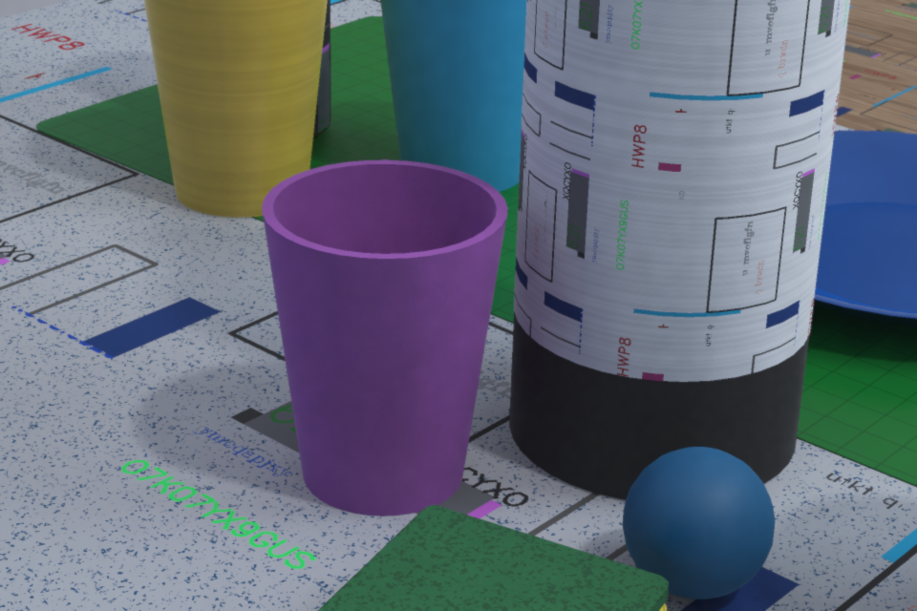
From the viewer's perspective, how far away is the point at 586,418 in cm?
53.6

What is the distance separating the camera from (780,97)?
49.1 cm

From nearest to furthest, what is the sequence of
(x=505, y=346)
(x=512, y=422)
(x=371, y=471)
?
(x=371, y=471) < (x=512, y=422) < (x=505, y=346)

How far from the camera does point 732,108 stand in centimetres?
48.8

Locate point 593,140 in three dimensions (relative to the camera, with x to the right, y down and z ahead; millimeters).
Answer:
(36, -44, 500)

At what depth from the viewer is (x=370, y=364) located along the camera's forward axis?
0.504 metres

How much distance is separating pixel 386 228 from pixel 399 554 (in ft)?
0.375

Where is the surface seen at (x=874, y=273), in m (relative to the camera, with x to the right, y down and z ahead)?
(0.148, -0.011, 0.673)

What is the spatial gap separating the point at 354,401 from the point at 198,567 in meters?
0.061

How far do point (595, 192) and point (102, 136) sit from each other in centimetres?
33.6

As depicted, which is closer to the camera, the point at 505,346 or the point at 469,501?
the point at 469,501

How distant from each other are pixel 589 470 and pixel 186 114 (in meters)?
0.237

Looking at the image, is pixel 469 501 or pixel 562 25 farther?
pixel 469 501

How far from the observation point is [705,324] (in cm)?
51.5

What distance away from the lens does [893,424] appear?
0.585m

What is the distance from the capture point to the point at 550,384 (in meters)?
0.541

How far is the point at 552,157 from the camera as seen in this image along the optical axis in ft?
1.684
